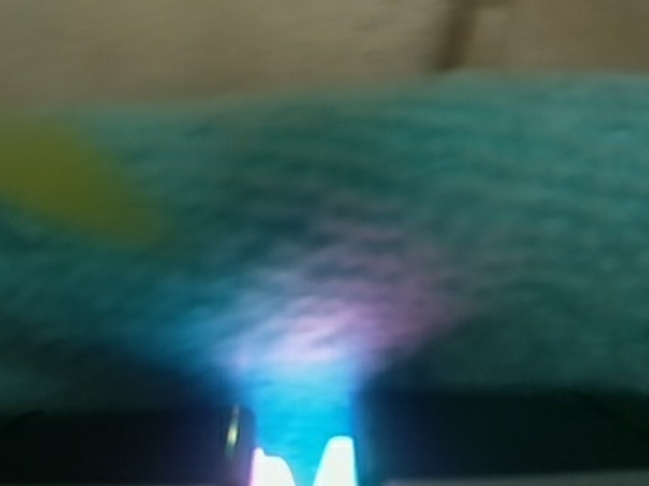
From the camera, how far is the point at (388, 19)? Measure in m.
Roughly 0.061 m.

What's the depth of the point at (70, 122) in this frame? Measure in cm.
5.4 cm or so.

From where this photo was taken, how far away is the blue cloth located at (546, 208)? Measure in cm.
Estimated at 5.9 cm.

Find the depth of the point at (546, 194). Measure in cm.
Estimated at 5.9 cm.

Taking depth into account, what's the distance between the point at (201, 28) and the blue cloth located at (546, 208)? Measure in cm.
I'd say 3.7 cm.

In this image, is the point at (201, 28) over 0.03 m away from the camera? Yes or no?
Yes

